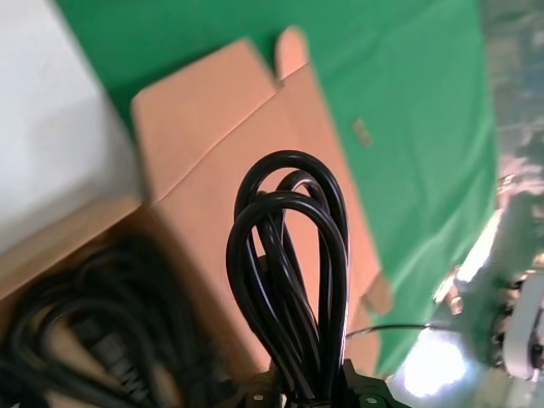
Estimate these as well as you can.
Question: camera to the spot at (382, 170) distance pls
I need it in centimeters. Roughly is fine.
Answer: 45

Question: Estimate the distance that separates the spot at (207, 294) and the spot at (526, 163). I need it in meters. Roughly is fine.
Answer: 4.02

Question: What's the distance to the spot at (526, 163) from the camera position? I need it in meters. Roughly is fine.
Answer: 3.51

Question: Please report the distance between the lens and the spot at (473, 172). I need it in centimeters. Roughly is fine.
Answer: 63

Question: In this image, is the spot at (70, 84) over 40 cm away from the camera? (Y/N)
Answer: N

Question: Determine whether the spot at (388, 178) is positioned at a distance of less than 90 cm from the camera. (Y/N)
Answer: Y

